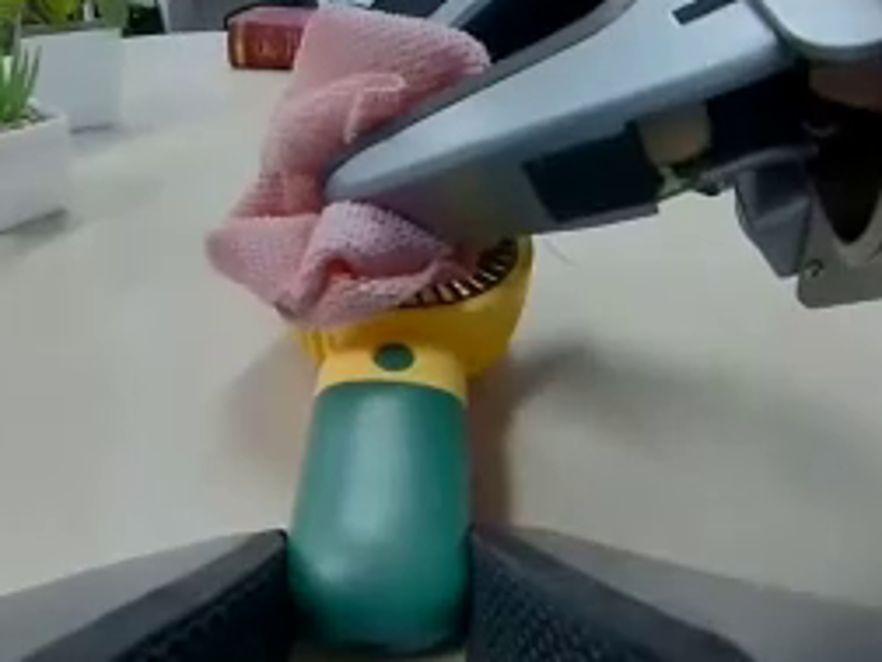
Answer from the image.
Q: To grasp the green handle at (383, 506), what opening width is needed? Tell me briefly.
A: Edge to edge, the green handle at (383, 506) spans 3.4 cm.
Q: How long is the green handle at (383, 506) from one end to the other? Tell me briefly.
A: At its longest, the green handle at (383, 506) measures roughly 5.4 cm.
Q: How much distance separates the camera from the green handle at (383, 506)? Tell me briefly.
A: Measured from the camera, the green handle at (383, 506) is 9.9 cm away.
